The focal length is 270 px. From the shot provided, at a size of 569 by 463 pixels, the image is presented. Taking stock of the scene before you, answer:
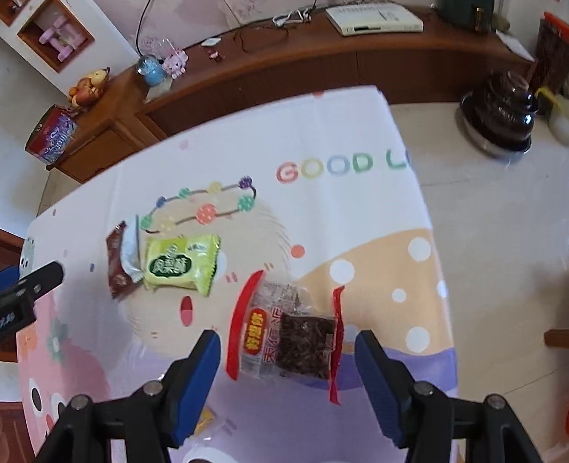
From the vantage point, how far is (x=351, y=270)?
18.5 cm

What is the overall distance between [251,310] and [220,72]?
93.7 cm

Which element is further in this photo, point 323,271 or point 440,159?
point 440,159

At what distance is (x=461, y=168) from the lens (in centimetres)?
87.3

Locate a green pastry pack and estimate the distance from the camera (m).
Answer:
(181, 266), 0.202 m

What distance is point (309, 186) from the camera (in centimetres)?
21.7

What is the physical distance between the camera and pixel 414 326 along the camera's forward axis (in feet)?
0.521

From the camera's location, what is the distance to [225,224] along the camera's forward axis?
0.738 feet

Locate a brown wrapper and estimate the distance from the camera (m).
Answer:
(118, 266), 0.221 m

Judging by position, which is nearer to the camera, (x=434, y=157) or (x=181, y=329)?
(x=181, y=329)

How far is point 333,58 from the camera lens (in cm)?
80.6

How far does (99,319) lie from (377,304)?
0.277 metres

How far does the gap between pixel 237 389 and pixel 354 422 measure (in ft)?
0.294

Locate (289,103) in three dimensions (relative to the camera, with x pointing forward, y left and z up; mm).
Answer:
(260, -5, 135)

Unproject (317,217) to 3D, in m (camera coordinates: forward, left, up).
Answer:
(0.206, -0.026, 0.011)

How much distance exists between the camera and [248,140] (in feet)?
0.832

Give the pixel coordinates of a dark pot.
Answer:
(501, 113)

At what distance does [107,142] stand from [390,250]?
1.110 meters

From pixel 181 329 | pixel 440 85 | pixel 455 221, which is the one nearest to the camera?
pixel 181 329

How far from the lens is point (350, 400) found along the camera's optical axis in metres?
0.152

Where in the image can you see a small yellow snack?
(203, 419)
